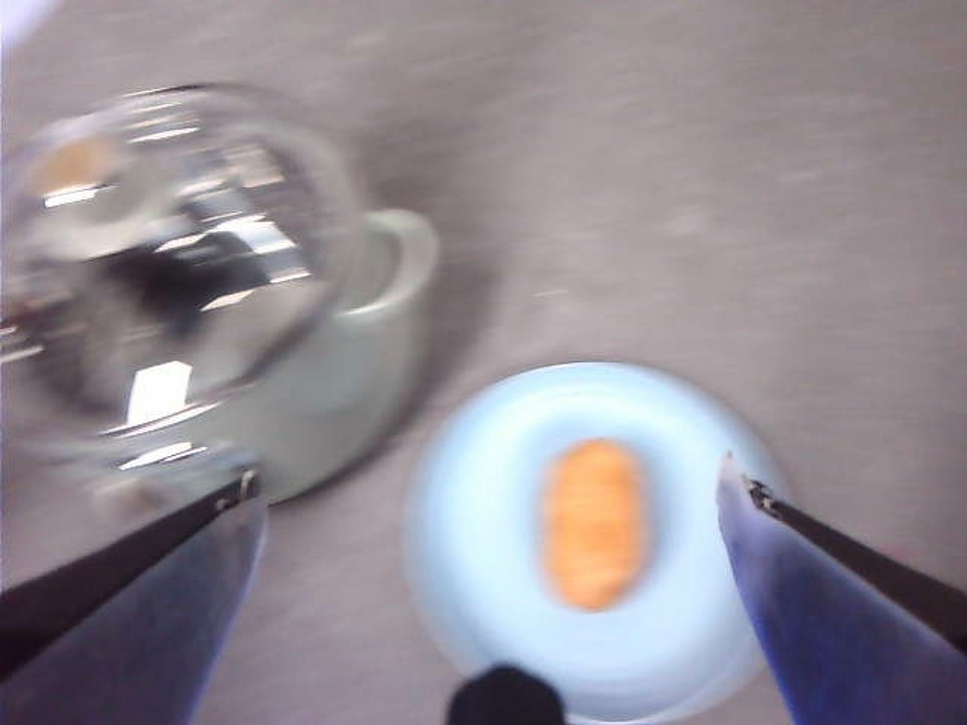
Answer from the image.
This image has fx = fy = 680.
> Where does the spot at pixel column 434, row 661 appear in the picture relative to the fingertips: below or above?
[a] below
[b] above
[a] below
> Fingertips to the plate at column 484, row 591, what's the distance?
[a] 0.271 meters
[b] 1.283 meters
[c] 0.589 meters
[a] 0.271 meters
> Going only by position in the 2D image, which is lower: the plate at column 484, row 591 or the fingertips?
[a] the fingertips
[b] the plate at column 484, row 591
[b] the plate at column 484, row 591
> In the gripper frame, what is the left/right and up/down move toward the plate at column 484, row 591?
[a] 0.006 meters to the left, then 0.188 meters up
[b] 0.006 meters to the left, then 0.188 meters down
[b] 0.006 meters to the left, then 0.188 meters down
